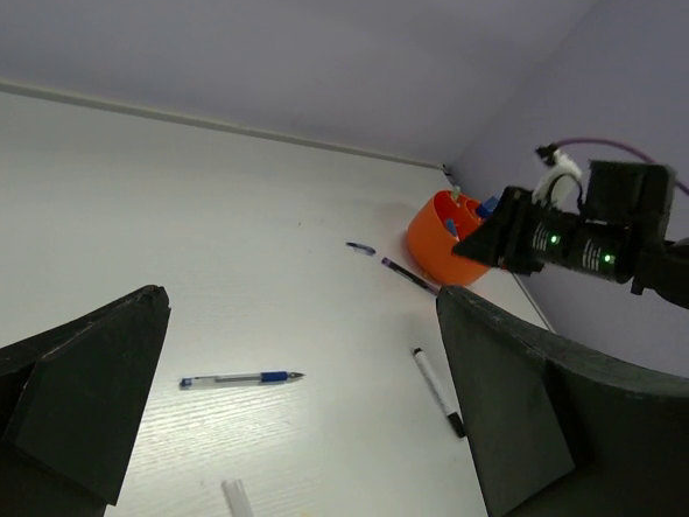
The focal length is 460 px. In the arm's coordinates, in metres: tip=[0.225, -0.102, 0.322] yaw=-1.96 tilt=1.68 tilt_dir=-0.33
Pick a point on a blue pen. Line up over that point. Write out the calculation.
Blue pen: at (271, 377)
Going straight down, the gripper lands: below the image
Offset right in the image: about 0.105 m
Offset up in the image: about 0.154 m
Image right, in the arm's axes = (cos(yaw), sin(yaw)) = (cos(-1.96), sin(-1.96)) = (-0.379, -0.925)
Image up, in the arm's axes = (-sin(yaw), cos(yaw)) = (0.925, -0.379)
Move = offset right * image right + offset up * image up = 0.105 * (-0.379, -0.925) + 0.154 * (0.925, -0.379) = (0.103, -0.155) m
New position = tip + move = (0.225, -0.102) + (0.103, -0.155) = (0.328, -0.257) m
Distance to move = sqrt(0.103^2 + (-0.155)^2) = 0.186 m
Lined up before the move (within 0.02 m)? 0.186 >= 0.02, so no
